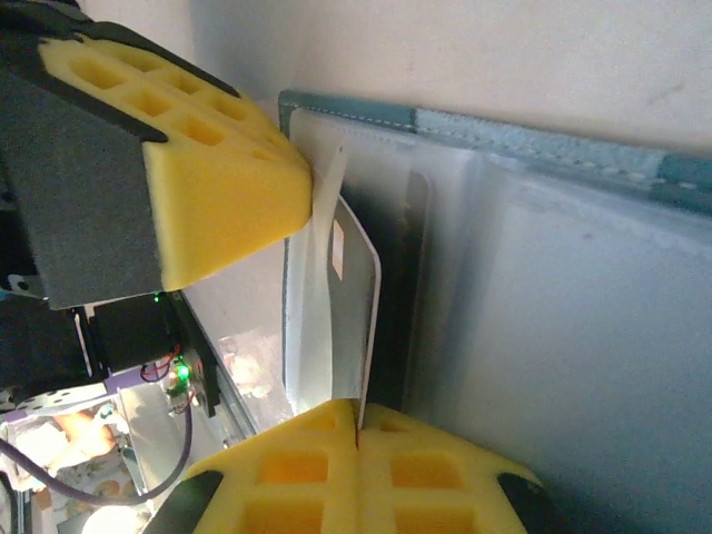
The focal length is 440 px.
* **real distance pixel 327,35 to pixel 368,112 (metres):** 0.02
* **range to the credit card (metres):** 0.09
